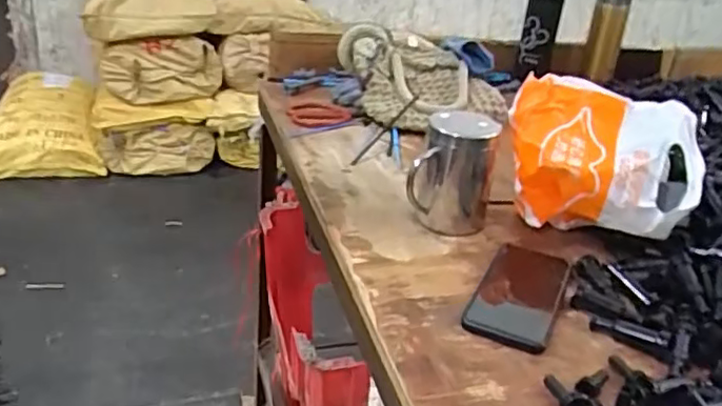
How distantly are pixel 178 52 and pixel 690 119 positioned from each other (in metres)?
1.81

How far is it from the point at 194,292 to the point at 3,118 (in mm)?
1067

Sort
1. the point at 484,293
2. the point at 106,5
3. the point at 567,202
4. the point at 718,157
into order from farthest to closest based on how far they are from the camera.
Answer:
the point at 106,5, the point at 718,157, the point at 484,293, the point at 567,202

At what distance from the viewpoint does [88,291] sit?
169.8 centimetres

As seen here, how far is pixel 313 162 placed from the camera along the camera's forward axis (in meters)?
0.85

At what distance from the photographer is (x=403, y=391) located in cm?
50.6

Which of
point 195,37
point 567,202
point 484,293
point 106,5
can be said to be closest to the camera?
point 567,202

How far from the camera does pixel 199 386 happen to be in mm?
1506

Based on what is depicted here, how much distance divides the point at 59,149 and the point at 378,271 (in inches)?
74.09

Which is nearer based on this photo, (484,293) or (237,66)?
(484,293)

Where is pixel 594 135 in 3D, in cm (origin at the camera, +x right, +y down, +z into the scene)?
(24.7, -7.2, 70.1)

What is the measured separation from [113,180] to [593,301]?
195.5 cm

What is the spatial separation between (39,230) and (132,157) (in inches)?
17.93

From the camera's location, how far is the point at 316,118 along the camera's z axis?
998mm

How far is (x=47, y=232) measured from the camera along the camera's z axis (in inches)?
75.35

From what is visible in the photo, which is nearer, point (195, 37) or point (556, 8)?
point (556, 8)

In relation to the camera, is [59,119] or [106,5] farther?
[59,119]

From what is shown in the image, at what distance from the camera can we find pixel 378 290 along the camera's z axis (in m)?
0.61

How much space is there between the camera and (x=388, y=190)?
2.644 ft

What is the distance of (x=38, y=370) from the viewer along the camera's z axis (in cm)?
150.4

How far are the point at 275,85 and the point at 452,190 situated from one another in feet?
1.56

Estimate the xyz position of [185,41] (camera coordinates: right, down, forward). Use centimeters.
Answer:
(-57.8, -53.3, 216.9)

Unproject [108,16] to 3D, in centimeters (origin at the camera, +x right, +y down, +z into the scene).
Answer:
(-77.5, -57.4, 202.0)
